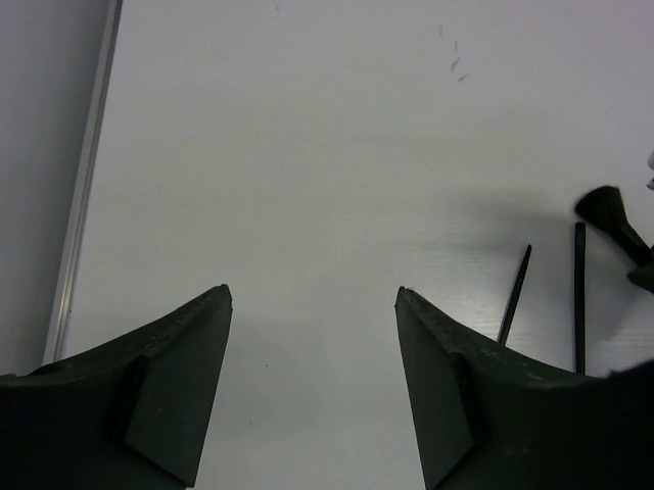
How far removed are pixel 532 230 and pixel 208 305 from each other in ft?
1.037

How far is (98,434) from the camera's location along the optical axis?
0.065m

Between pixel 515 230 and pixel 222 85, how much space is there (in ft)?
1.025

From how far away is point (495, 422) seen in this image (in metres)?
0.062

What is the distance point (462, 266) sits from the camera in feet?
1.141

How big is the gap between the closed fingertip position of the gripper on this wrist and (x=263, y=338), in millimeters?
211

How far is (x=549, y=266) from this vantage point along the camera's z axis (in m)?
0.344

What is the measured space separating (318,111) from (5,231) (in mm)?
354

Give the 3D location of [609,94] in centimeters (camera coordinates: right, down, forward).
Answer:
(26.3, -14.3, 37.4)

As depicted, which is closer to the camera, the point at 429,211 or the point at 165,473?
the point at 165,473

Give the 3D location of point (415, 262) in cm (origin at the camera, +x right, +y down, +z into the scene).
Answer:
(7.4, 1.5, 35.1)

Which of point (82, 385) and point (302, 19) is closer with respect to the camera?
point (82, 385)

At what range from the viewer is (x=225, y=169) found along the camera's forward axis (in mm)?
379

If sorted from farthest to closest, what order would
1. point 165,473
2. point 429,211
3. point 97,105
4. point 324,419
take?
1. point 97,105
2. point 429,211
3. point 324,419
4. point 165,473

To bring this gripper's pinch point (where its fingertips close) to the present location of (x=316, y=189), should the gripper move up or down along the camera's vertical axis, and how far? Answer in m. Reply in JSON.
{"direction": "up", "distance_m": 0.070}

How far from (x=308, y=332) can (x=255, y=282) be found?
0.209ft

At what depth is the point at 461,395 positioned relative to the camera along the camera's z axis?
0.077 metres

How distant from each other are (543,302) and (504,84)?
0.686ft

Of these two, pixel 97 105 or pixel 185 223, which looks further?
pixel 97 105

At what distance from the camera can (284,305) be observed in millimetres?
349

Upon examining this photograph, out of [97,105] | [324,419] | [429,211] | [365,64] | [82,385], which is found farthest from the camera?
[97,105]

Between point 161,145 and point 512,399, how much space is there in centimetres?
40.1

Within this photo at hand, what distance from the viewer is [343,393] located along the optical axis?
1.086 feet

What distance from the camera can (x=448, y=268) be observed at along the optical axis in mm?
348

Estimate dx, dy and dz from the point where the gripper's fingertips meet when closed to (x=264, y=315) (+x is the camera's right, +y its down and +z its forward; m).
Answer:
(-0.051, 0.043, 0.199)

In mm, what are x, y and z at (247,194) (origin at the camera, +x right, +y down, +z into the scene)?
(-77, -48, 372)

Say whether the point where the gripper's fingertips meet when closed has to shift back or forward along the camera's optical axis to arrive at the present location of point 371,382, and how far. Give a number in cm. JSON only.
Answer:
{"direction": "forward", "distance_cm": 18.3}
